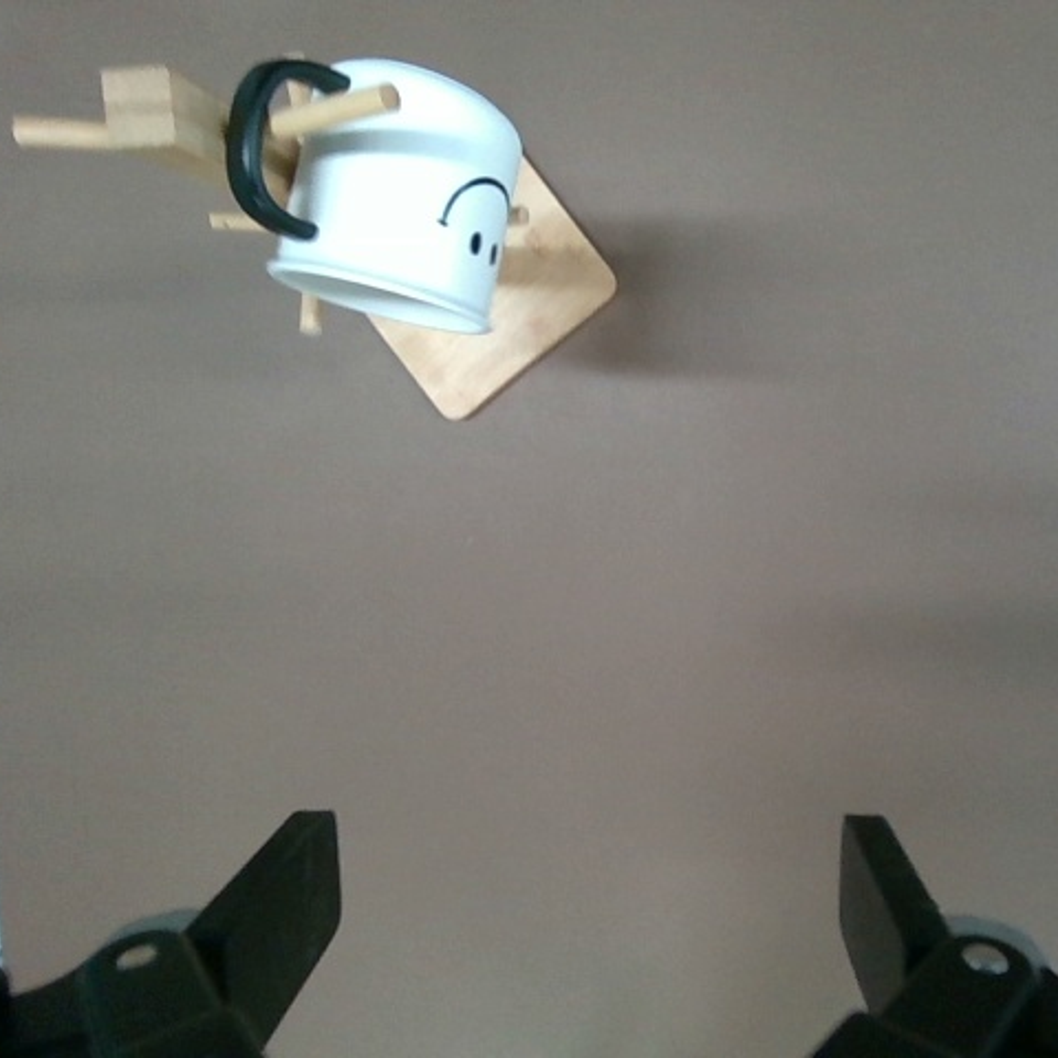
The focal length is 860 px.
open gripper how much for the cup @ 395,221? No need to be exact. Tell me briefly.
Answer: The width of the cup @ 395,221 is 11 cm.
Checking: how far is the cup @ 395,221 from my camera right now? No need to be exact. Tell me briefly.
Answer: The cup @ 395,221 lies at roughly 33 cm from the camera.
